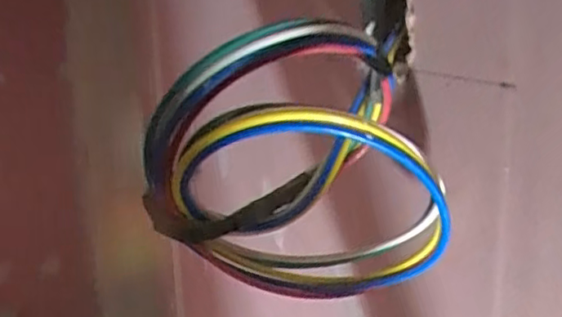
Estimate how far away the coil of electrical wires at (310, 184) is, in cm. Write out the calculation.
Edge pixels: (142, 197), (444, 197)
Real span: about 12.8 cm
Span in the image = 444 - 142 = 302 px
Focal length: about 600 px
Depth = focal length * real span / span in the image = 600 * 12.8 / 302 = 25.4 cm
